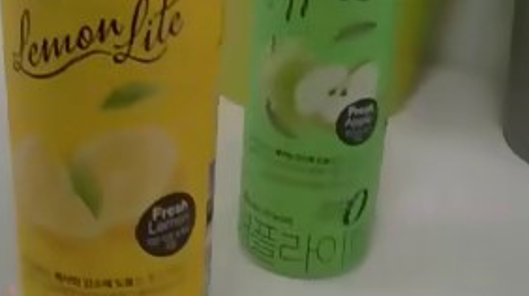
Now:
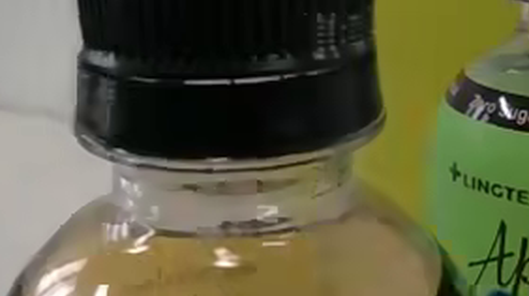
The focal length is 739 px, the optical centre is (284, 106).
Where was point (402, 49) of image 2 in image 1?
out of view
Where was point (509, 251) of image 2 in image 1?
out of view
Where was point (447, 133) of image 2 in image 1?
out of view
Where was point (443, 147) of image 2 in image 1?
out of view
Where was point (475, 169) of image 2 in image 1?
out of view
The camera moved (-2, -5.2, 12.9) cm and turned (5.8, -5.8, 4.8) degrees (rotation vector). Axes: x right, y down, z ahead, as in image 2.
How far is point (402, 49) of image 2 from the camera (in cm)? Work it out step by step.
Match in image 1: out of view, so can't triangulate
Depth ≈ 32.4 cm
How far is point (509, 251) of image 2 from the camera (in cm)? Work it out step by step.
Match in image 1: out of view, so can't triangulate
Depth ≈ 15.3 cm
